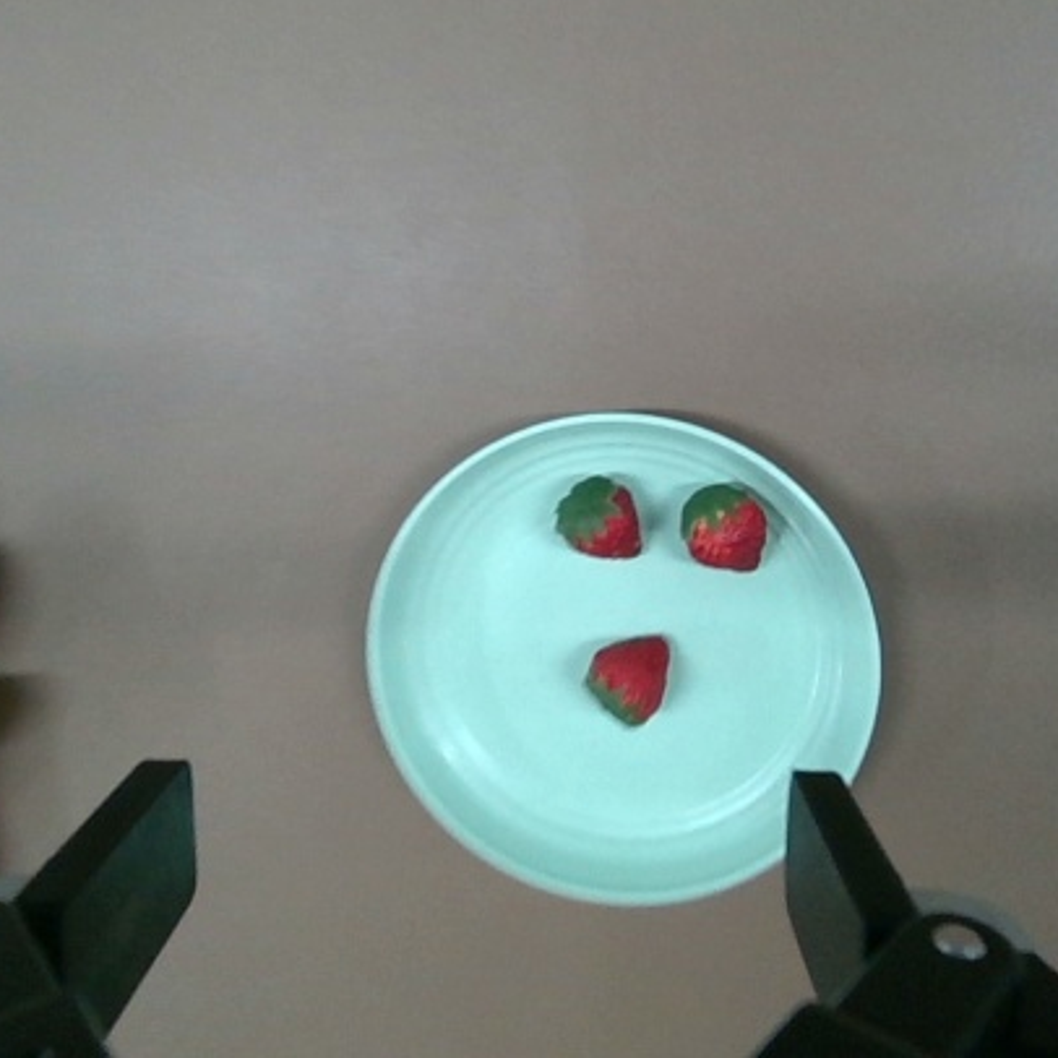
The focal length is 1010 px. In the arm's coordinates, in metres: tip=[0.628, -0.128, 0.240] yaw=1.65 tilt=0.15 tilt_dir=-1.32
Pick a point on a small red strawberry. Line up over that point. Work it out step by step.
Small red strawberry: pixel (595, 512)
Spot straight below the gripper: (618, 539)
Gap right in the picture ≈ -0.009 m
Gap up in the picture ≈ 0.011 m
Picture right, in the arm's axes = (cos(yaw), sin(yaw)) = (cos(1.65), sin(1.65)) = (-0.079, 0.997)
Picture up, in the arm's axes = (-sin(yaw), cos(yaw)) = (-0.997, -0.079)
Move = gap right * picture right + gap up * picture up = -0.009 * (-0.079, 0.997) + 0.011 * (-0.997, -0.079) = (-0.010, -0.010) m
Target = tip + move = (0.628, -0.128) + (-0.010, -0.010) = (0.618, -0.138) m
Distance to move = sqrt((-0.010)^2 + (-0.010)^2) = 0.014 m
Lined up already (within 0.02 m)? 0.014 < 0.02, so yes
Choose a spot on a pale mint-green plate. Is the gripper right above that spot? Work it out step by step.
Pale mint-green plate: pixel (590, 809)
Spot straight below the gripper: (618, 539)
Gap right in the picture ≈ -0.017 m
Gap up in the picture ≈ -0.122 m
Picture right, in the arm's axes = (cos(yaw), sin(yaw)) = (cos(1.65), sin(1.65)) = (-0.079, 0.997)
Picture up, in the arm's axes = (-sin(yaw), cos(yaw)) = (-0.997, -0.079)
Move = gap right * picture right + gap up * picture up = -0.017 * (-0.079, 0.997) + (-0.122) * (-0.997, -0.079) = (0.123, -0.007) m
Target = tip + move = (0.628, -0.128) + (0.123, -0.007) = (0.751, -0.135) m
Distance to move = sqrt(0.123^2 + (-0.007)^2) = 0.123 m
Lined up (within 0.02 m)? 0.123 >= 0.02, so no
